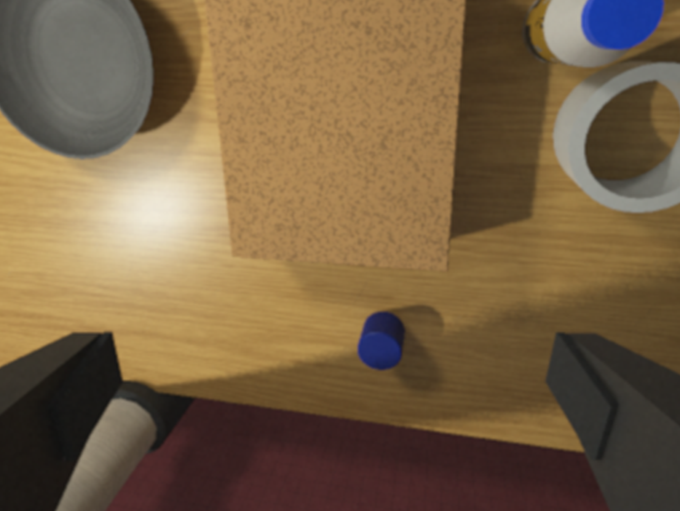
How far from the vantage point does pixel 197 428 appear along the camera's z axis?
2.540 feet

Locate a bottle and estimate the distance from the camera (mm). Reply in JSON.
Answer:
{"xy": [594, 18], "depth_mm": 207}

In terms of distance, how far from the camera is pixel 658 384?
0.08 metres

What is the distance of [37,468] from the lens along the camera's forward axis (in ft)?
0.25

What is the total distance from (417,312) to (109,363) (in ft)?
1.19

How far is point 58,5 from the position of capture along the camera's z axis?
38.6 cm

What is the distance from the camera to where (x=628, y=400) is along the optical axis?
0.08 metres

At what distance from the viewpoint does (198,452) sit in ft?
2.39

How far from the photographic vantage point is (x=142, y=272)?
0.48m

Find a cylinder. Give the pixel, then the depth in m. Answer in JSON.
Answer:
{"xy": [382, 340], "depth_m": 0.413}

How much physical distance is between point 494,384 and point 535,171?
0.667 ft

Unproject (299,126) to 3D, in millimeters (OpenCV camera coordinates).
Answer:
(-28, -90, 326)

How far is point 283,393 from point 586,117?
380mm

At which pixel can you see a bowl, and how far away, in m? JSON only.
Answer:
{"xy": [61, 51], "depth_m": 0.403}

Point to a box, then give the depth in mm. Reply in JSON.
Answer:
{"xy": [339, 109], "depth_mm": 316}

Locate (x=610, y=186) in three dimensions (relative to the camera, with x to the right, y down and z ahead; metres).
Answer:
(0.196, -0.051, 0.342)

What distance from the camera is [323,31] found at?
29.8 centimetres
